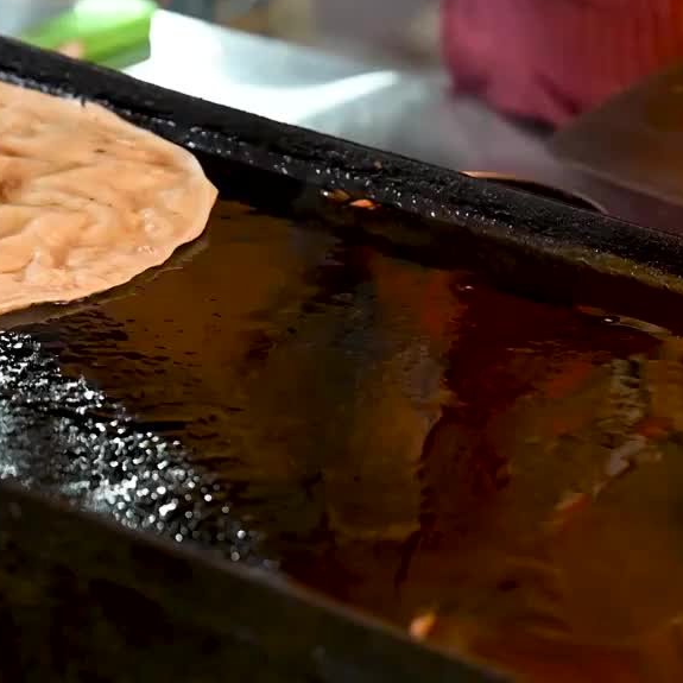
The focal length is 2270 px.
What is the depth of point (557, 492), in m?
0.849
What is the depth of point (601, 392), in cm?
90.8
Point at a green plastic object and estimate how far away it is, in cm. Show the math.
Pixel: (99, 27)
Edge pixels: (24, 39), (155, 16)
Apparent size = sqrt((155 - 24)**2 + (39 - 16)**2) = 133 px
Physical size ~ 8.1 cm
Depth = focal length * physical size / apparent size = 2270 * 8.1 / 133 = 138.2 cm
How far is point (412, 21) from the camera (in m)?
1.832
